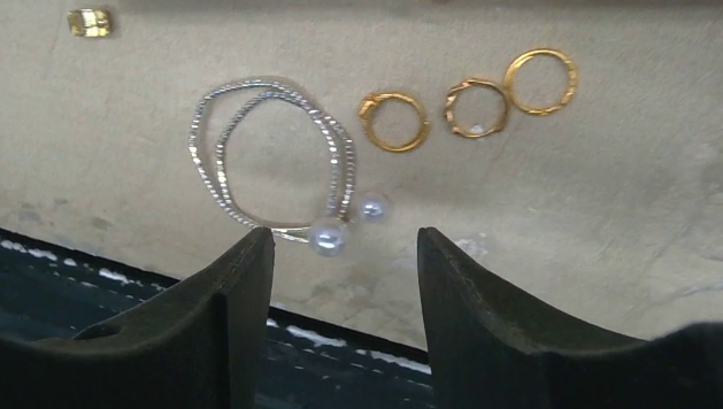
front-most of pixel (524, 16), pixel (429, 252) ... pixel (429, 252)
nearer item, pixel (498, 368) vs pixel (525, 99) ... pixel (498, 368)
farther one between pixel (682, 51) and pixel (51, 17) ... pixel (51, 17)
pixel (525, 99) to pixel (298, 260) dist (mm) ... 107
